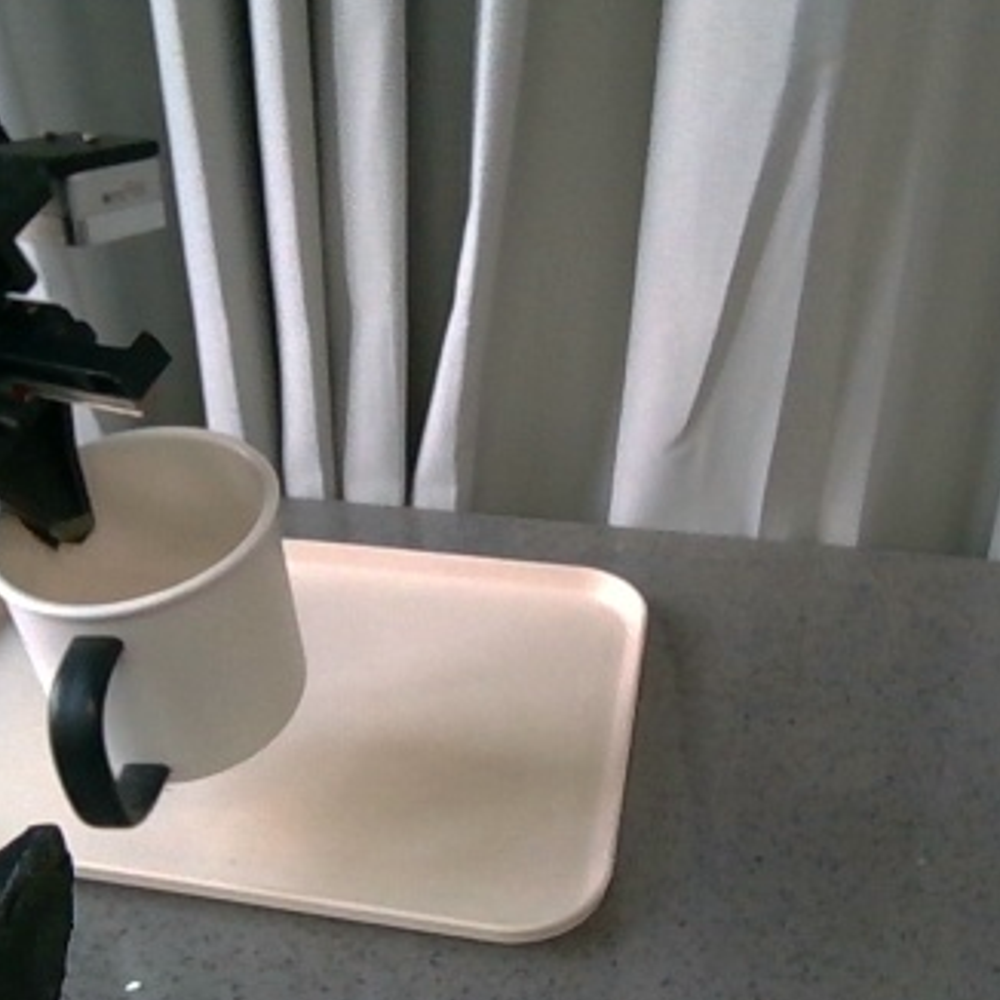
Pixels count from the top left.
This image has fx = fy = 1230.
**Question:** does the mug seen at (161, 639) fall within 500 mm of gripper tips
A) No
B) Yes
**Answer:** B

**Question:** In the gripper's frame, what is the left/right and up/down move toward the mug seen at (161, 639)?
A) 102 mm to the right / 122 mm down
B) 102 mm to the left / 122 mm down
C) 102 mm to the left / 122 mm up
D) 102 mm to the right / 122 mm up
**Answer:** B

